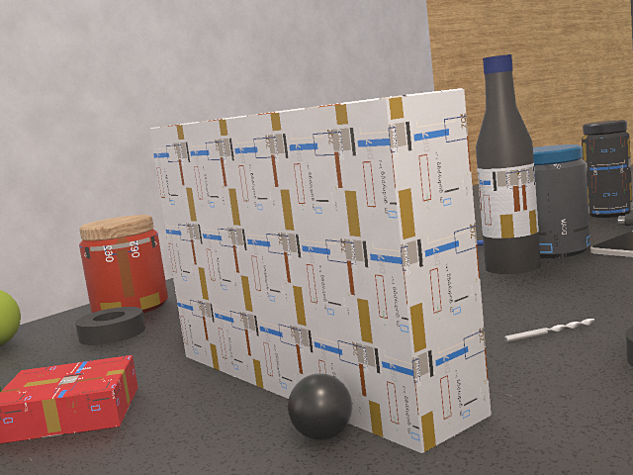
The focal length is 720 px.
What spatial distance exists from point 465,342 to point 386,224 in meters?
0.092

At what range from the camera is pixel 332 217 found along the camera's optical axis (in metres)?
0.426

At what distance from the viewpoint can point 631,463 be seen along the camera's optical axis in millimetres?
370

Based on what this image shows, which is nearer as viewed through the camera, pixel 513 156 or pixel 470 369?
pixel 470 369

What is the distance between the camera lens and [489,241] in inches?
30.81

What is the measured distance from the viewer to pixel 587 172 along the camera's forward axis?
3.336 ft

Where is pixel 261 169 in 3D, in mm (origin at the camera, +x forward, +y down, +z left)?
(475, -45, 36)

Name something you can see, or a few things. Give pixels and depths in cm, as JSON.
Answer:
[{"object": "ball", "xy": [319, 406], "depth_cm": 42.1}, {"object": "box", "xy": [67, 399], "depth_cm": 48.9}, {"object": "bottle", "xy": [506, 177], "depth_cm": 75.4}]

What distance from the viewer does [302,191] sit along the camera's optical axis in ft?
1.457

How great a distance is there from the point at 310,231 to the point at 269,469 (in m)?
0.144

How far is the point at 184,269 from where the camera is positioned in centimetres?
59.4

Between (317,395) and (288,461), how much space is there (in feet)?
0.136

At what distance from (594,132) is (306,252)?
0.689 meters

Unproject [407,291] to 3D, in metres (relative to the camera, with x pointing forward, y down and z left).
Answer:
(0.390, 0.029, -0.050)

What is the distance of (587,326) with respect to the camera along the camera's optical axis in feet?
1.911

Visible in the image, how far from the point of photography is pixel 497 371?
0.512 meters

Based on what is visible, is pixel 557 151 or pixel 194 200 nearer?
pixel 194 200

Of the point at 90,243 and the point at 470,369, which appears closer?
the point at 470,369
